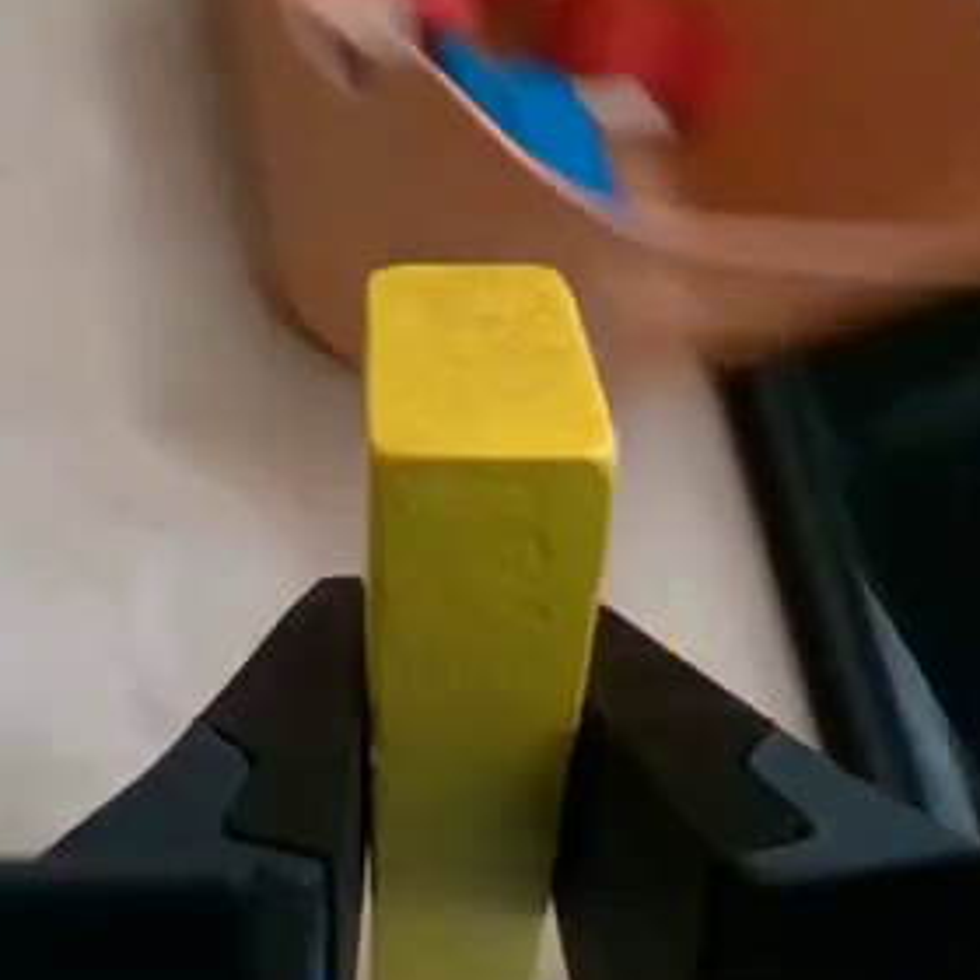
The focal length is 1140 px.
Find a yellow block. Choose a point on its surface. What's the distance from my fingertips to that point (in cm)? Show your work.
Where the fingertips would meet: pixel (450, 621), depth ~ 10.9 cm
Yellow block: pixel (488, 600), depth ~ 7.3 cm
Forward = object depth - fingertip depth = 7.3 - 10.9 = -3.6 cm
Right of the fingertips ~ -0.1 cm
Down from the fingertips ~ -0.7 cm
Total distance = sqrt(forward**2 + right**2 + down**2) = sqrt((-3.6)**2 + (-0.1)**2 + (-0.7)**2) = 3.7 cm
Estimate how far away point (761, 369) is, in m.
0.362
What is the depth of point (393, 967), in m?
0.094
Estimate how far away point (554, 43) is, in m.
0.348
